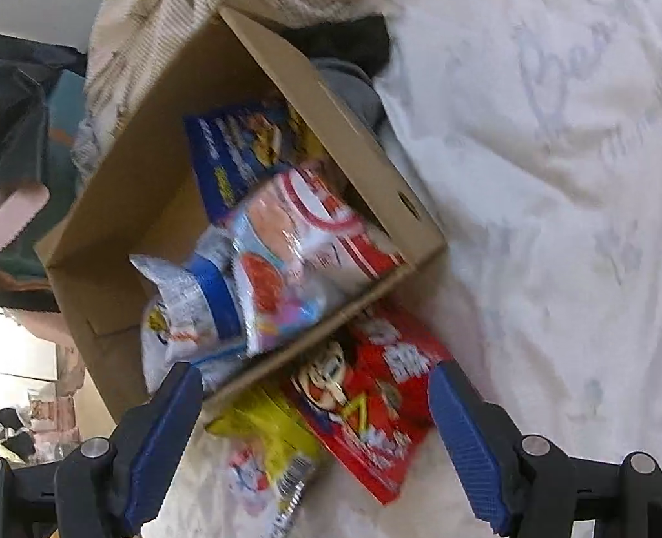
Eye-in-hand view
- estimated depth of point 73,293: 0.314 meters
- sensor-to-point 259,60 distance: 0.179 meters
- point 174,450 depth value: 0.086 meters
